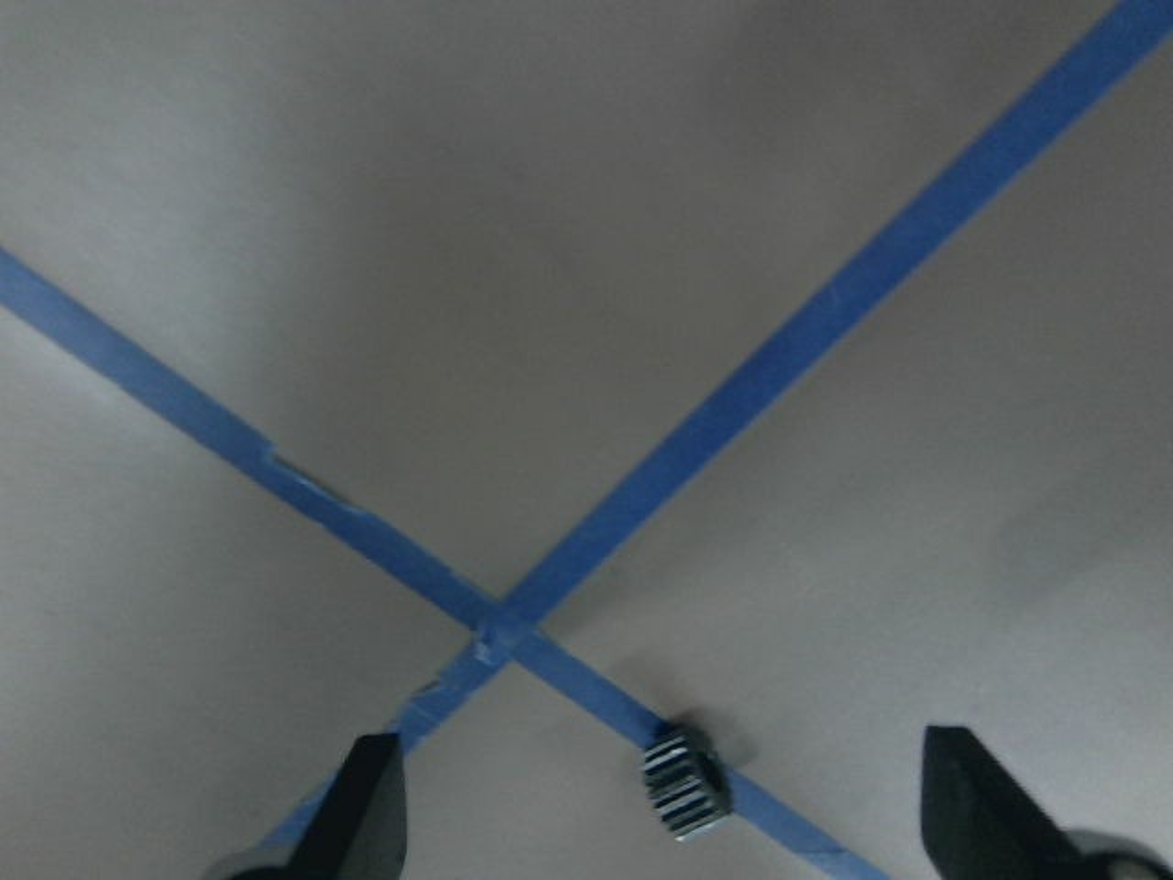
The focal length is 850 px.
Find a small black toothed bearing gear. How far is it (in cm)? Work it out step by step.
Location: (686, 780)
Edge pixels: (649, 798), (720, 763)
Size in pixels = √((720 − 649)² + (798 − 763)²) = 79 px
Real size ≈ 1.8 cm
Distance from the camera = focal length × real size / size in pixels = 850 × 1.8 / 79 = 19.4 cm
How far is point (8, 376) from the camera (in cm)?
15.2
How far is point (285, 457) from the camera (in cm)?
15.9
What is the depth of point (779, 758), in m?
0.192
